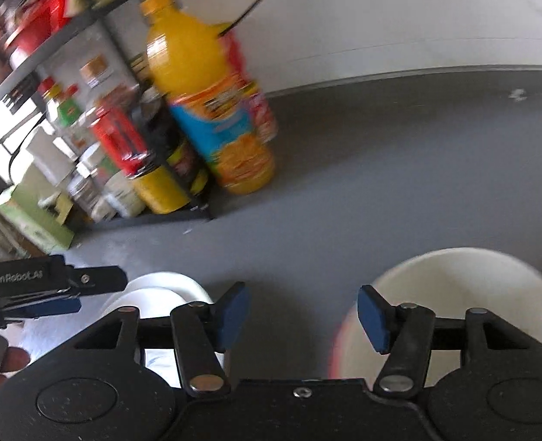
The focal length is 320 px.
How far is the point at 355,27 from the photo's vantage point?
0.390 meters

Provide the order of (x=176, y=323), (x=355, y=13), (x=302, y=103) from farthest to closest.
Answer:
(x=302, y=103)
(x=355, y=13)
(x=176, y=323)

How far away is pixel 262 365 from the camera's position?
29.9 cm

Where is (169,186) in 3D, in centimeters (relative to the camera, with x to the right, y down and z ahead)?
(-13.8, -4.5, 41.8)

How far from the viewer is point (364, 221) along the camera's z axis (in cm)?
35.8

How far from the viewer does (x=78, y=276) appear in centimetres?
17.3

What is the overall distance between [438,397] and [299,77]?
0.502 m

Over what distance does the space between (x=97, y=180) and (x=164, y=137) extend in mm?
168

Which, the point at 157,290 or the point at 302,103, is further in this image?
the point at 302,103

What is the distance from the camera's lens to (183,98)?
331 millimetres

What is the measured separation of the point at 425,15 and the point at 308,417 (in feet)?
1.590

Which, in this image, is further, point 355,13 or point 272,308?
point 355,13

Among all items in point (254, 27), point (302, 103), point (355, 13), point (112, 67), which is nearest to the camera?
point (112, 67)

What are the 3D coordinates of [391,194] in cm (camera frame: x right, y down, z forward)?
(14.3, -3.1, 36.6)

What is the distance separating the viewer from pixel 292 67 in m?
0.463

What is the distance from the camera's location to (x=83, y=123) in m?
0.400

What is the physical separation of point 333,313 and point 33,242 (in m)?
0.629

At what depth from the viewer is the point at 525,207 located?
284 mm

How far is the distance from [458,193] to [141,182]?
0.403 metres

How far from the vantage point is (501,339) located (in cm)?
6.8

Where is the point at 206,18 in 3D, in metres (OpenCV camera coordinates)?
(-0.104, -0.299, 0.409)

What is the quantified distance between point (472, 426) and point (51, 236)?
0.669 meters
